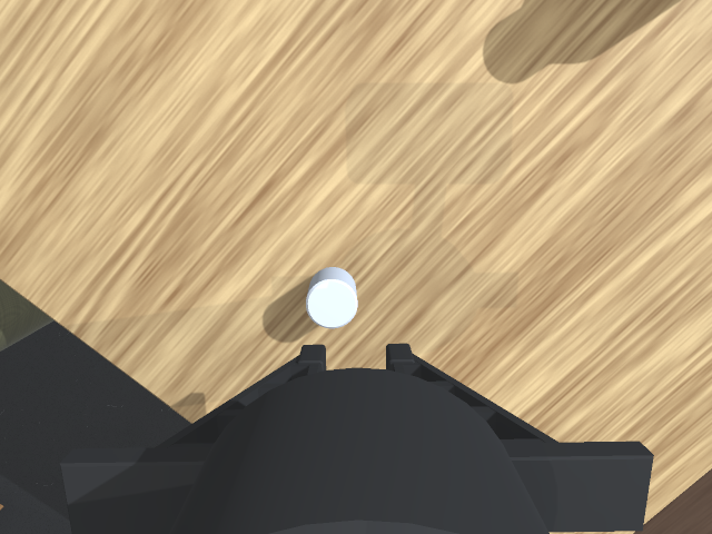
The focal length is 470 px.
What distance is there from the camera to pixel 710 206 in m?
0.264

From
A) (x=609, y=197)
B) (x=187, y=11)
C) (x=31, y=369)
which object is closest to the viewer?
(x=187, y=11)

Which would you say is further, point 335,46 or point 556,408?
point 556,408

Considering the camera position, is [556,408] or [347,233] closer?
[347,233]

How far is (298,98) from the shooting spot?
24.4cm

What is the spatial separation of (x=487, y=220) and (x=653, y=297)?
0.111m

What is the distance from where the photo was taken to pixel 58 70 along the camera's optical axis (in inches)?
9.35

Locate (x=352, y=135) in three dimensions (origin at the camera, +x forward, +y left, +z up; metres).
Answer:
(0.249, 0.002, 0.070)

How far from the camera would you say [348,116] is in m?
0.247

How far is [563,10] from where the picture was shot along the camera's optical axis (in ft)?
0.783

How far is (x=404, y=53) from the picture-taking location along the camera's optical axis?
0.790 ft

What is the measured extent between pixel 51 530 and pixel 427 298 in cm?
162.3

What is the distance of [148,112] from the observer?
24.4 cm

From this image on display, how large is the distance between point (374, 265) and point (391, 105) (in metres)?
0.087

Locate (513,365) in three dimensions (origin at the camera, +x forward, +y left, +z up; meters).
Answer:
(0.283, -0.095, -0.059)

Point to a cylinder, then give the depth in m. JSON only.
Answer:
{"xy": [332, 298], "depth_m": 0.239}

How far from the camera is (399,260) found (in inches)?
10.47

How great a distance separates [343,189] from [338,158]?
0.66 inches
